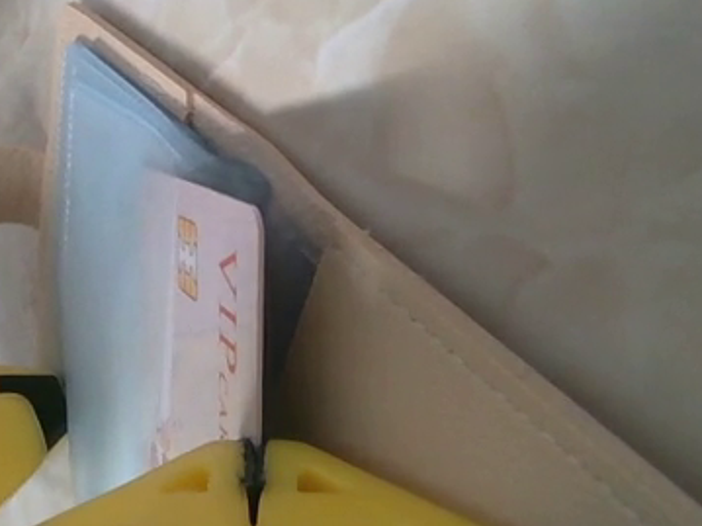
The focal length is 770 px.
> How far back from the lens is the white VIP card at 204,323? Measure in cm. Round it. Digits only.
12
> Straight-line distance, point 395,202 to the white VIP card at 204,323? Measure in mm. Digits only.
39
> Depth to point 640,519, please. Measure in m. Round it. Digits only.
0.08
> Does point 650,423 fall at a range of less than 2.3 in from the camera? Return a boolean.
False
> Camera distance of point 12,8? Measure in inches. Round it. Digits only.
8
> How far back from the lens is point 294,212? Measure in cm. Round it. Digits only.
11
